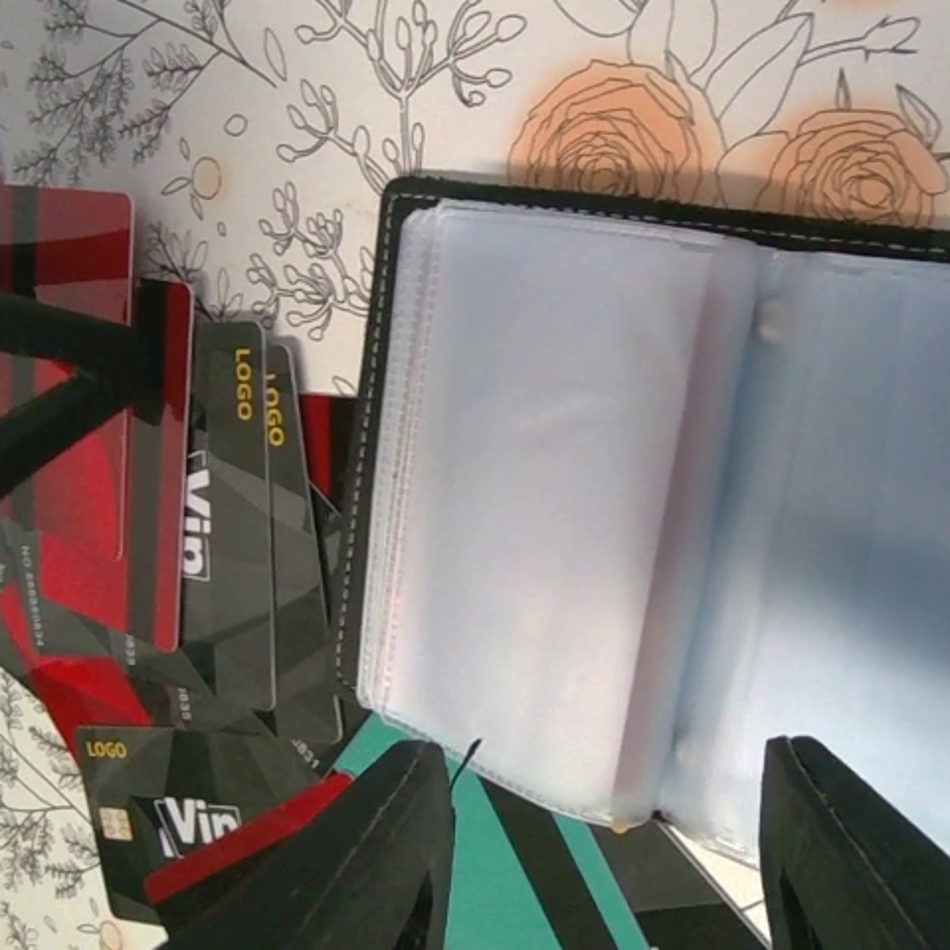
- the black VIP card seen at (226, 519) camera range: 18.8 centimeters.
- lens-to-card holder seen at (913, 495) distance: 11.9 centimeters.
- max dimension of the black VIP card seen at (226, 519): 8.6 centimeters.
